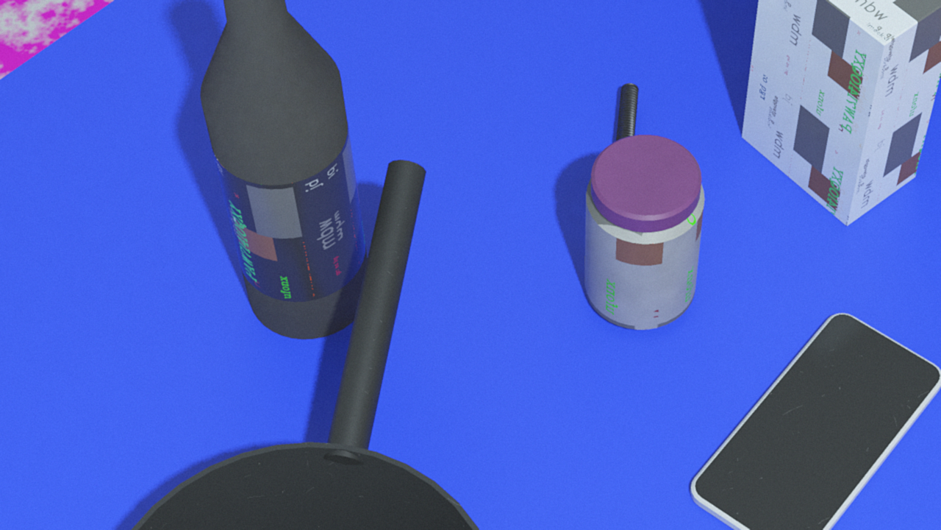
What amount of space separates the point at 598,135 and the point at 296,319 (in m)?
0.243

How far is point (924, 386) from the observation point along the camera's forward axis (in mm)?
1060

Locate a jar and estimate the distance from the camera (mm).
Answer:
(642, 231), 1019 mm

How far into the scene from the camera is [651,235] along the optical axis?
1.023 m

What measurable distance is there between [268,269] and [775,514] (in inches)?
12.54

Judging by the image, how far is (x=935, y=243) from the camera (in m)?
1.130

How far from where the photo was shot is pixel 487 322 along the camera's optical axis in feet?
3.636

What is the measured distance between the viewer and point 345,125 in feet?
3.273

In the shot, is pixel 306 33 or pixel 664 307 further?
pixel 664 307

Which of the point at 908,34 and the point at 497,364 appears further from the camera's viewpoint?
the point at 497,364

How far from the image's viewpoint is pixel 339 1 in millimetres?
1272

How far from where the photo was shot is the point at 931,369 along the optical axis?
1.066m

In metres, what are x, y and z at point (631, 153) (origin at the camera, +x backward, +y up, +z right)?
(-1.037, 0.063, 0.091)

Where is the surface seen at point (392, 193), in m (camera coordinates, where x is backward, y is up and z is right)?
(-0.989, 0.038, -0.042)

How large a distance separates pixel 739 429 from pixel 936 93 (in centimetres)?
29.9

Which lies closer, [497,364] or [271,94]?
[271,94]

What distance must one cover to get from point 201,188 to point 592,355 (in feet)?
0.923

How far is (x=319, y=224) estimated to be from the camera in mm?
1022
